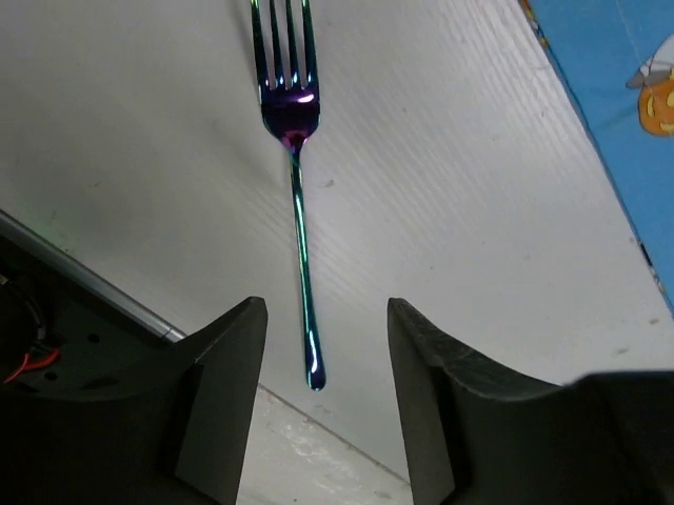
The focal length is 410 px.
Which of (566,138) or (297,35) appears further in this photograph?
(566,138)

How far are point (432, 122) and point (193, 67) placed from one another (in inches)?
3.86

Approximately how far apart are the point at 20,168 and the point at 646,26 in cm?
26.0

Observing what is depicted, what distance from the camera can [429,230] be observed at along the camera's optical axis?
0.666 ft

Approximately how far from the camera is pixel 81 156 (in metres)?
0.170

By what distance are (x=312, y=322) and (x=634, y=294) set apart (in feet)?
0.615

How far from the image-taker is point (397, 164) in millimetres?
183

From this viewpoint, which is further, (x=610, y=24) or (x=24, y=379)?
(x=24, y=379)

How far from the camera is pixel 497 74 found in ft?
0.545

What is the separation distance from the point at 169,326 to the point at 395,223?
133 millimetres

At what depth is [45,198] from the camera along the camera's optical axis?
178 millimetres

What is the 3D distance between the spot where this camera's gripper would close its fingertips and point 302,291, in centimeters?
6.7

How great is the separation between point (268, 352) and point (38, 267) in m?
0.122

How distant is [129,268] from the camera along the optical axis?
0.200 metres

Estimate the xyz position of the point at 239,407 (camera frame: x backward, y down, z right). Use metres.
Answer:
(-0.113, 0.041, -0.028)

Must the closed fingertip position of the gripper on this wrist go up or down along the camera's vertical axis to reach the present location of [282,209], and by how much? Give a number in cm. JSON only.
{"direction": "up", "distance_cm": 3.9}

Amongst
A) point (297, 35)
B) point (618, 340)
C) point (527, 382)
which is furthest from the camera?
point (618, 340)

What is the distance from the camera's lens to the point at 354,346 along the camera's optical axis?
0.240m

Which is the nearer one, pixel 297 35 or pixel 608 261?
pixel 297 35

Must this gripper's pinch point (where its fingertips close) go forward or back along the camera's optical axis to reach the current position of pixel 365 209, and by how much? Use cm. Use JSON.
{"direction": "forward", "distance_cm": 4.5}

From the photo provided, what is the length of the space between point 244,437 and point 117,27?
0.148 meters

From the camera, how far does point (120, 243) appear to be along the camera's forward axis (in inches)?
7.59

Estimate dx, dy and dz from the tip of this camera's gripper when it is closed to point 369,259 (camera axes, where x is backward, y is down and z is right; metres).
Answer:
(-0.059, -0.016, 0.021)

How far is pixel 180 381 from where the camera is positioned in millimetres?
74

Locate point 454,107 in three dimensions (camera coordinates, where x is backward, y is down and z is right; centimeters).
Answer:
(-17.2, -6.3, 4.8)

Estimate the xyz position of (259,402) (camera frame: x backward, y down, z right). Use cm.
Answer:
(-25.8, 9.0, -5.0)

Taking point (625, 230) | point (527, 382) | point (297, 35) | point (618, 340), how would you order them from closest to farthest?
point (527, 382), point (297, 35), point (625, 230), point (618, 340)
